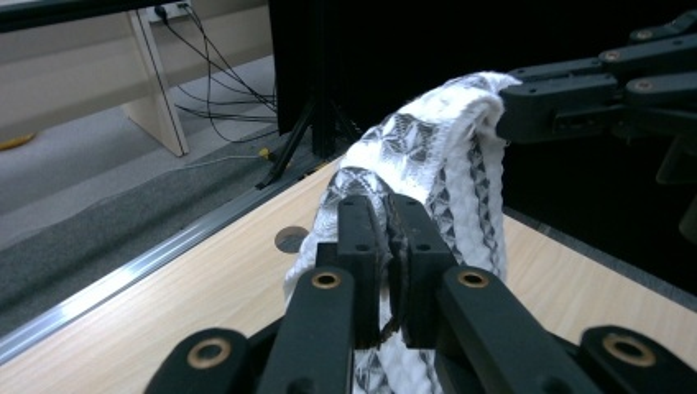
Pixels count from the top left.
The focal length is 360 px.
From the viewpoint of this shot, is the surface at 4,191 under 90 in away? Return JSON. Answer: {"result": true}
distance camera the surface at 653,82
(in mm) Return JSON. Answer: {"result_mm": 129}
